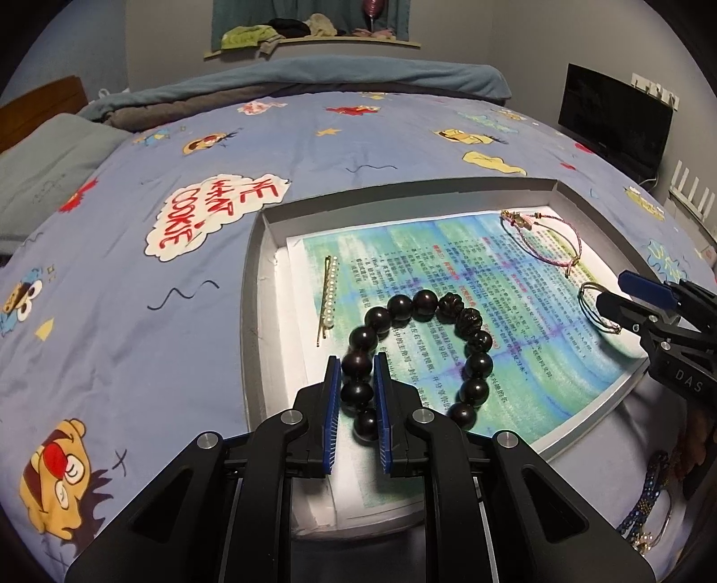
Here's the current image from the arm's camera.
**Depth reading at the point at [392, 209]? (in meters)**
0.206

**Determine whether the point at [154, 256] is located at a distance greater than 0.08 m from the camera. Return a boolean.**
true

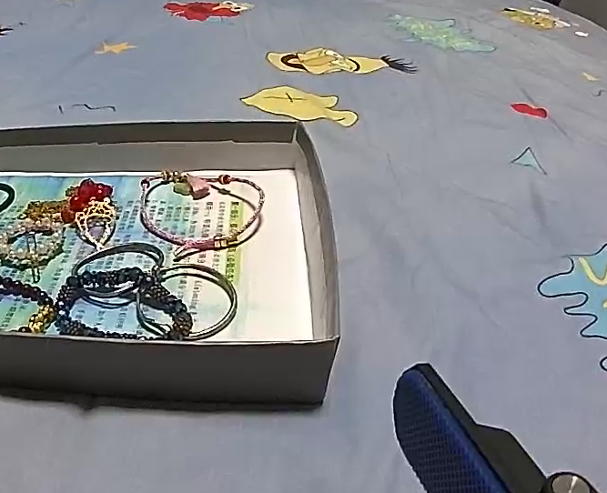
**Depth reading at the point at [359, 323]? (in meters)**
0.259

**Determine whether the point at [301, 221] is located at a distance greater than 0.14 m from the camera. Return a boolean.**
true

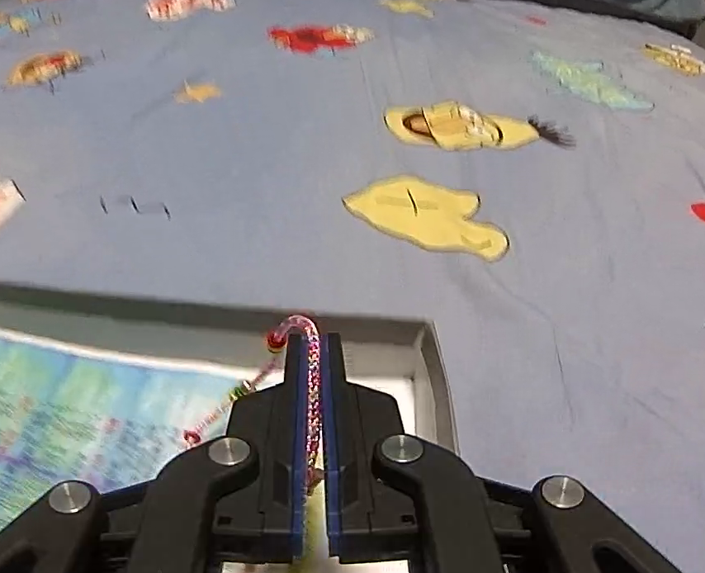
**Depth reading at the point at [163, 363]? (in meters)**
0.209

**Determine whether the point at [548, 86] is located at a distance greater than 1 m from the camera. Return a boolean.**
false

